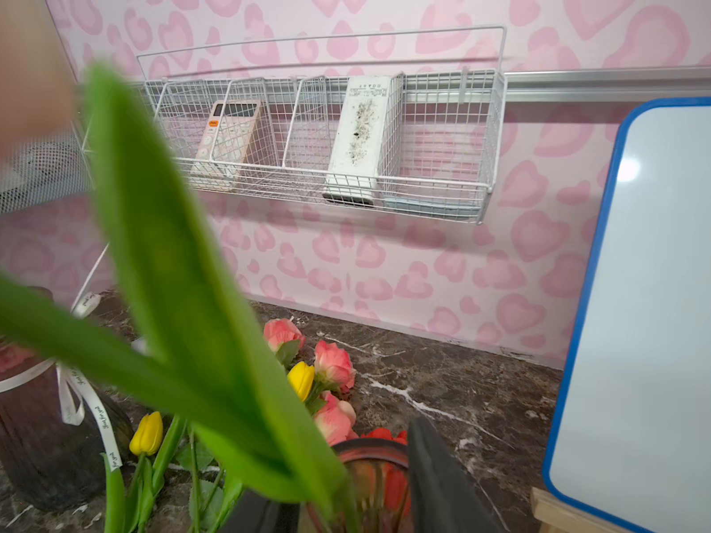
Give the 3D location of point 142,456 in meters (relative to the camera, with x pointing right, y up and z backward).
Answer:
(-0.258, -0.215, -0.356)

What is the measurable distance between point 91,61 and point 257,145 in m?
0.44

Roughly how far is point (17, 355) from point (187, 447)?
7.87 inches

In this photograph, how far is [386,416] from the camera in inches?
16.39

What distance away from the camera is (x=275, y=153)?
0.49m

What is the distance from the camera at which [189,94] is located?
1.622 feet

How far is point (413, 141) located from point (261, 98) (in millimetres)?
236

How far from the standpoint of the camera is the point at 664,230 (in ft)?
0.75

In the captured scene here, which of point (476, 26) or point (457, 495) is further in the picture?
point (476, 26)

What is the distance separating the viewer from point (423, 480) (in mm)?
73

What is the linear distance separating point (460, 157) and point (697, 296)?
0.948 ft

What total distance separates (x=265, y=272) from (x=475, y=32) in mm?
535

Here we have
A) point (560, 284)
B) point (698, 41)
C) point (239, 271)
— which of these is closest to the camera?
point (698, 41)

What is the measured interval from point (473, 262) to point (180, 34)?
2.004 ft

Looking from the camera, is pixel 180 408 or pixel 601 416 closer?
pixel 180 408

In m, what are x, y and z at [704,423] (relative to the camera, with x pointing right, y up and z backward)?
(0.260, -0.110, -0.226)

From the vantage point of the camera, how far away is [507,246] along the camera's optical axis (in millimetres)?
474

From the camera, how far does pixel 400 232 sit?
522 mm

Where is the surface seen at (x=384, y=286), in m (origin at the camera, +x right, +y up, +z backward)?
(0.055, -0.036, -0.579)

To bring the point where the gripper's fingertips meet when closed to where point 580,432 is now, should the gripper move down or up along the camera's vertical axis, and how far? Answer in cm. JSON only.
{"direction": "down", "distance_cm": 7.9}

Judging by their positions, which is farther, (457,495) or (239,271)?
(239,271)

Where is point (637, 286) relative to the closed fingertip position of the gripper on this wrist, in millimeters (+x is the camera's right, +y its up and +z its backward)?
(223, 36, -143)

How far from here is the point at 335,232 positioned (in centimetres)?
56.5

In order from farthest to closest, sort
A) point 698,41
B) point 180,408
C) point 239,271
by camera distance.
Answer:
1. point 239,271
2. point 698,41
3. point 180,408

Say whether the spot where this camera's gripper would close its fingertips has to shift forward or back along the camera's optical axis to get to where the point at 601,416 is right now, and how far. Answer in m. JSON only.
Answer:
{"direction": "forward", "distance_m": 0.153}

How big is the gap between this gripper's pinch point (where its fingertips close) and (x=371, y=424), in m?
0.35

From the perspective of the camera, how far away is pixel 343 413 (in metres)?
0.37
